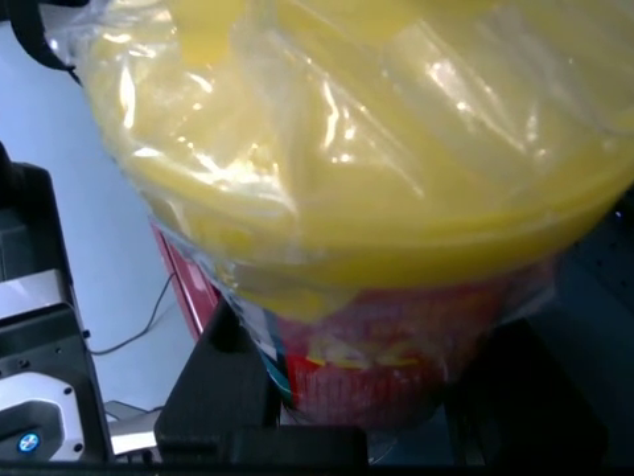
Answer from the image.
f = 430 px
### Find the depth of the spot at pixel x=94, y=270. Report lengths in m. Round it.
1.29 meters

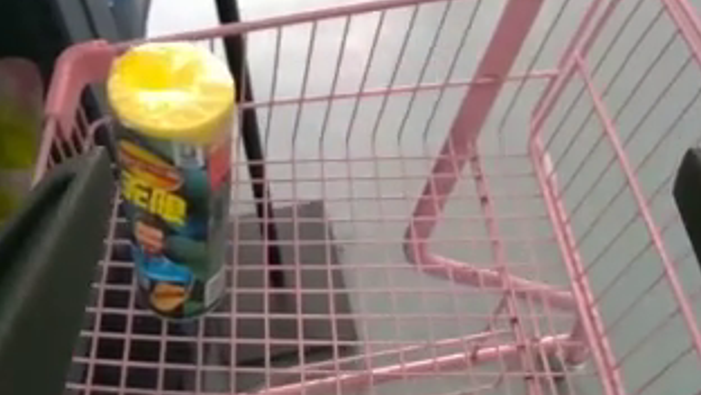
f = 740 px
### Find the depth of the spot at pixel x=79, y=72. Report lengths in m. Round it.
0.51 meters

